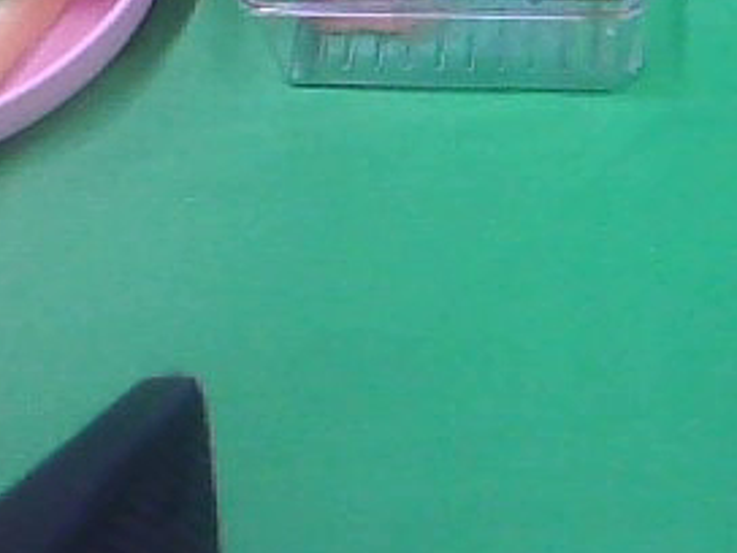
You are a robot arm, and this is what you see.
**Question:** Please tell me the depth of point (261, 109) as seen from the camera.
**Answer:** ~47.4 cm

**Question:** What depth would a depth sensor at the camera report for point (14, 323)?
**Answer:** ~43.7 cm

**Question:** Which is nearer in depth, point (215, 204) or point (123, 538)?
**Answer:** Point (123, 538)

**Question:** Depth estimate for point (9, 36), please.
**Answer:** ~48.2 cm

**Question:** Need depth of point (9, 397) from the camera.
**Answer:** ~42.3 cm

**Question:** Compute the norm of the vector from point (602, 126) to point (215, 204).
**Answer:** ~13.1 cm

